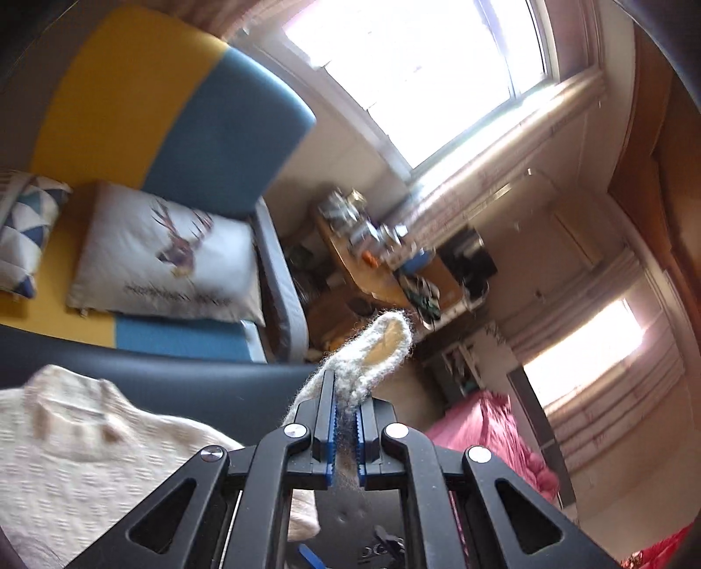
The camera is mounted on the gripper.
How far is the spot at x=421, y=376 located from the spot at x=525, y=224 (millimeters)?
2173 millimeters

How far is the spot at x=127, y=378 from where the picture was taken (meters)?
0.265 meters

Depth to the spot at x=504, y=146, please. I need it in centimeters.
113.6 centimeters

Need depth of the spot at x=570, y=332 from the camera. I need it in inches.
87.6 inches

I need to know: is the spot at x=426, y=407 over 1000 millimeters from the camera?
yep

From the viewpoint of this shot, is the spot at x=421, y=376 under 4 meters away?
yep

